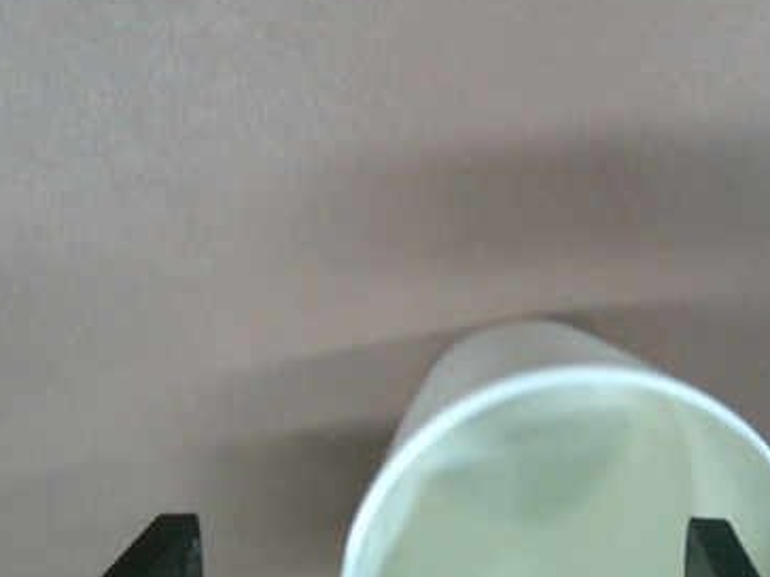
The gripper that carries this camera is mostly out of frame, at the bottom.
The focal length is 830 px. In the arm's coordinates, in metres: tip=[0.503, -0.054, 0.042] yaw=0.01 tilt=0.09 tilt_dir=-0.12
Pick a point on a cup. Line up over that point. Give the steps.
Cup: at (514, 565)
Where the gripper would land: (438, 491)
Gap right in the image ≈ 0.017 m
Gap up in the image ≈ -0.015 m
Image right, in the arm's axes = (cos(yaw), sin(yaw)) = (cos(0.01), sin(0.01)) = (1.000, 0.010)
Image up, in the arm's axes = (-sin(yaw), cos(yaw)) = (-0.010, 1.000)
Move = gap right × image right + gap up × image up = 0.017 × (1.000, 0.010) + (-0.015) × (-0.010, 1.000) = (0.017, -0.015) m
New position = tip + move = (0.503, -0.054) + (0.017, -0.015) = (0.520, -0.069) m
Length of the move = √(0.017² + (-0.015)²) = 0.023 m
Already lined up (within 0.02 m)? 0.023 ≥ 0.02, so no
